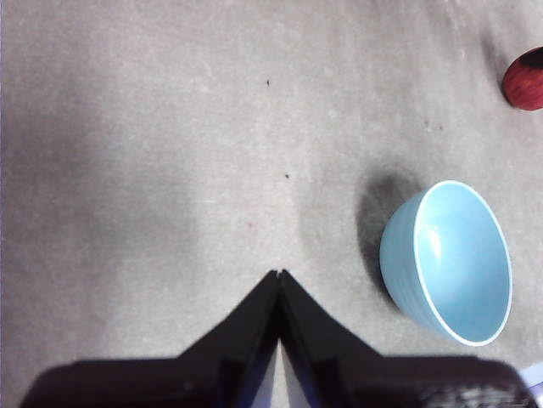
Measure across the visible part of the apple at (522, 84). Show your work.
Actual size: about 6.7 cm
Edges: (522, 54), (522, 109)
Apparent size = 109 - 54 = 55 px
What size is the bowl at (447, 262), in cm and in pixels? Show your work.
Actual size: about 11.3 cm
Edges: (412, 196), (486, 343)
Apparent size = sqrt((486 - 412)^2 + (343 - 196)^2) = 165 px
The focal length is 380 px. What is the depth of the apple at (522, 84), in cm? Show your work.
Distance from the camera = focal length * actual size / apparent size = 380 * 6.7 / 55 = 46.3 cm
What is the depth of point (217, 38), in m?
0.27
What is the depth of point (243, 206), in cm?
25.2
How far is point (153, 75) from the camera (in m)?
0.24
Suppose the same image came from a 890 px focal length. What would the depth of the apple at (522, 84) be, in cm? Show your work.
Distance from the camera = focal length * actual size / apparent size = 890 * 6.7 / 55 = 108.4 cm
